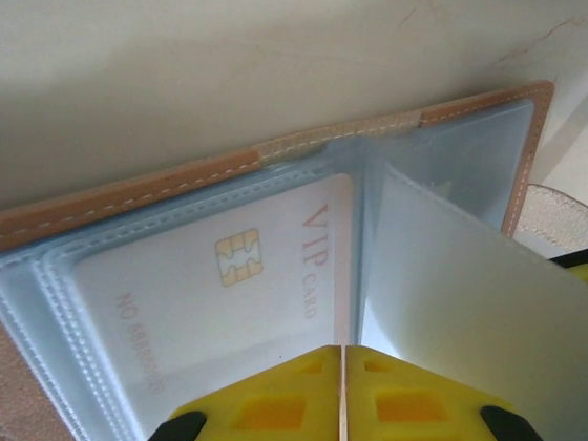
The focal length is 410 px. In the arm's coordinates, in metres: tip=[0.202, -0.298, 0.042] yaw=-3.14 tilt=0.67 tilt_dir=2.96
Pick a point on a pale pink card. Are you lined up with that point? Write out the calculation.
Pale pink card: at (211, 277)
Spot straight below the gripper: (297, 317)
Offset right in the picture: about -0.019 m
Offset up in the picture: about 0.023 m
Picture right, in the arm's axes = (cos(yaw), sin(yaw)) = (cos(-3.14), sin(-3.14)) = (-1.000, -0.002)
Picture up, in the arm's axes = (-sin(yaw), cos(yaw)) = (0.002, -1.000)
Move = offset right * picture right + offset up * picture up = -0.019 * (-1.000, -0.002) + 0.023 * (0.002, -1.000) = (0.019, -0.023) m
Goal = tip + move = (0.202, -0.298) + (0.019, -0.023) = (0.221, -0.321) m
Distance to move = sqrt(0.019^2 + (-0.023)^2) = 0.030 m
Lined up (within 0.02 m)? 0.030 >= 0.02, so no
